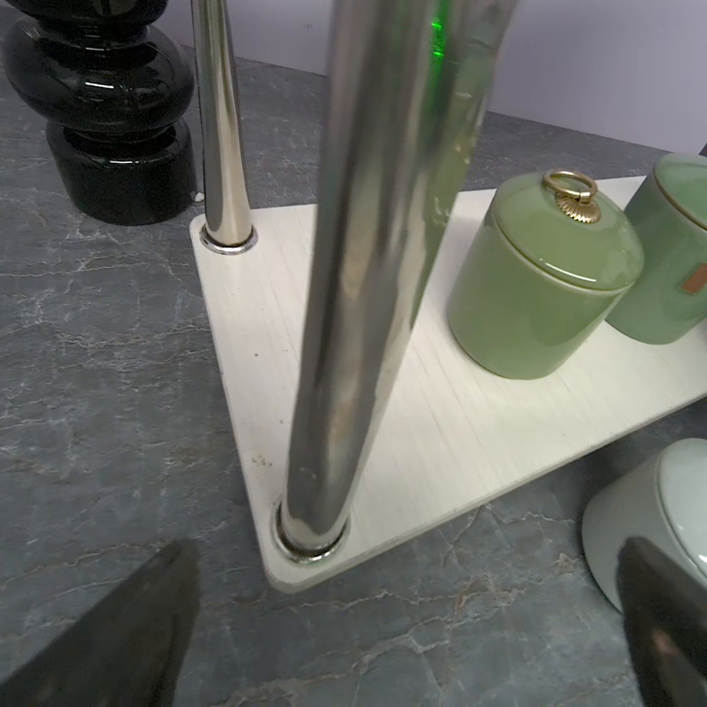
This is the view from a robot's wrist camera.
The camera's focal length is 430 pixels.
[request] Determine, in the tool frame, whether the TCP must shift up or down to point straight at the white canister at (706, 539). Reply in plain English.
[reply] Move the gripper down.
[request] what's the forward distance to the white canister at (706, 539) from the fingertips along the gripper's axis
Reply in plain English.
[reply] Roughly 6.1 centimeters ahead of the tips.
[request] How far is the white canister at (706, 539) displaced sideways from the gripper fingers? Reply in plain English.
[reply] My estimate is 13.3 centimeters right.
